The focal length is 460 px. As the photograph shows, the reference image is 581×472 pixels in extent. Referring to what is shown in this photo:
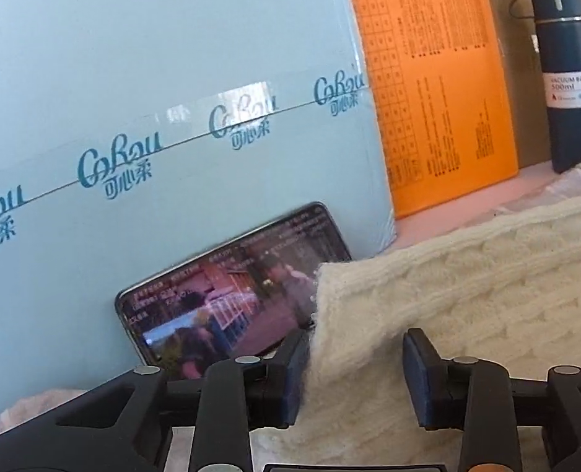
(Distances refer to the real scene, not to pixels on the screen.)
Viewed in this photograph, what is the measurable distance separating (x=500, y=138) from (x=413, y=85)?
12.6 cm

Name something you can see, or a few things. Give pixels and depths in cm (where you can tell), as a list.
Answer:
- cream cable-knit sweater (529,297)
- light blue box (107,148): 24.8 cm

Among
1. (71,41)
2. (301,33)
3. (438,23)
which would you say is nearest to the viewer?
(71,41)

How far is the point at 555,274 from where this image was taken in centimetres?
15.9

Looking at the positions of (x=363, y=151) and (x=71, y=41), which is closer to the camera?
(x=71, y=41)

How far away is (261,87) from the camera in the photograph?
11.86 inches

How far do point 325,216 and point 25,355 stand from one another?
8.77 inches

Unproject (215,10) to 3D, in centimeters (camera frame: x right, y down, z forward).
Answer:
(-5.3, -14.5, 27.3)

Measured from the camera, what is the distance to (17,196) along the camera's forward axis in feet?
0.72

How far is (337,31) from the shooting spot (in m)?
0.33

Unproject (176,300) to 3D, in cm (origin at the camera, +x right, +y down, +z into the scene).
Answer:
(-6.8, 3.8, 27.0)

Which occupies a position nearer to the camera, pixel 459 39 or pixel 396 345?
pixel 396 345

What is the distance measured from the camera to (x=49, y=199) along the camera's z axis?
0.23 m

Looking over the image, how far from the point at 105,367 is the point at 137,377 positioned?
18.7cm

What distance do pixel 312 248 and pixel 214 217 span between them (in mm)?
72

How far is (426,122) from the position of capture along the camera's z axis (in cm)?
44.4

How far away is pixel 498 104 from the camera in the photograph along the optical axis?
1.511 feet

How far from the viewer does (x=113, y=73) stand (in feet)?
0.80
